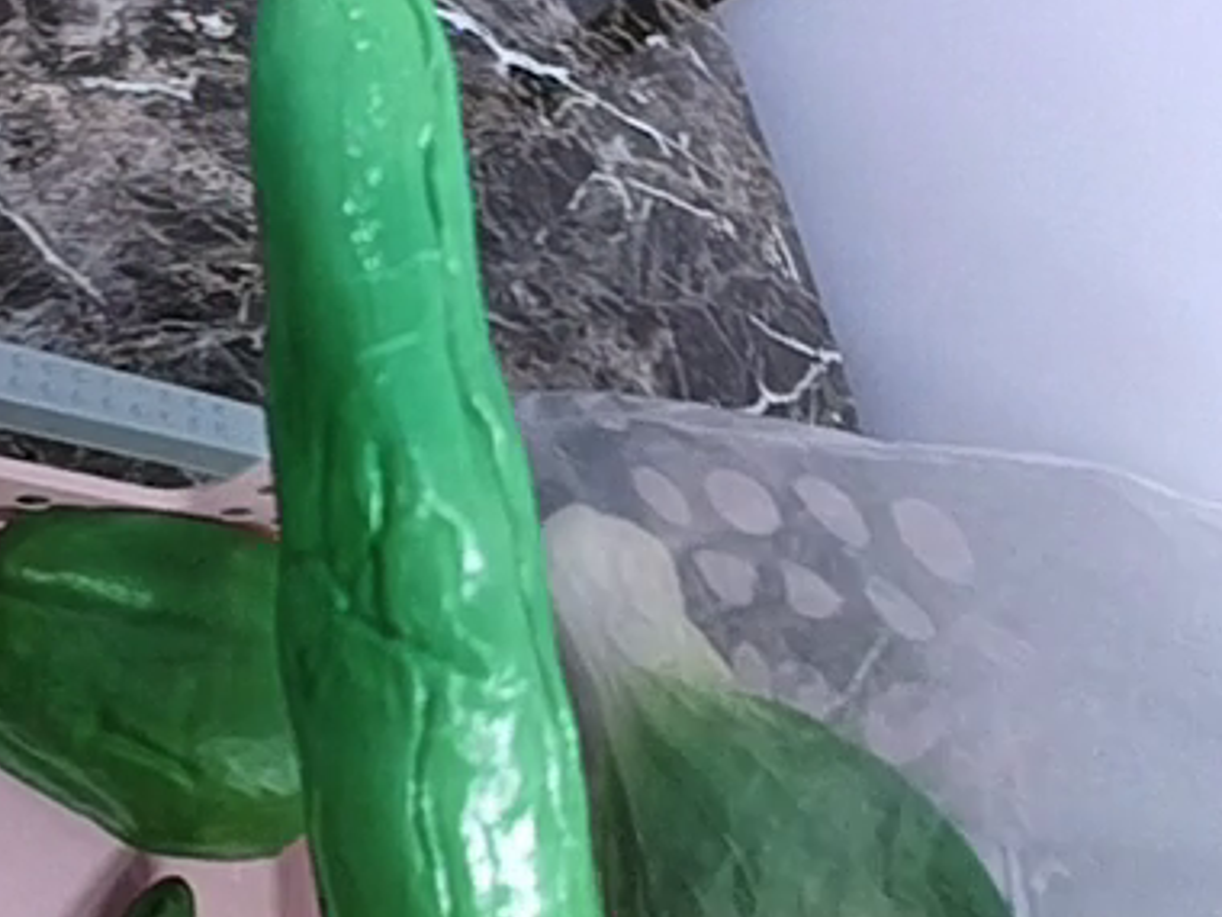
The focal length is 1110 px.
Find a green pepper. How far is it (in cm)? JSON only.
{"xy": [419, 664], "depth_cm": 7.0}
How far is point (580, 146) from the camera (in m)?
0.52
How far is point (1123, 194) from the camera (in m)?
0.62
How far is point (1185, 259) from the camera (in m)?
0.59
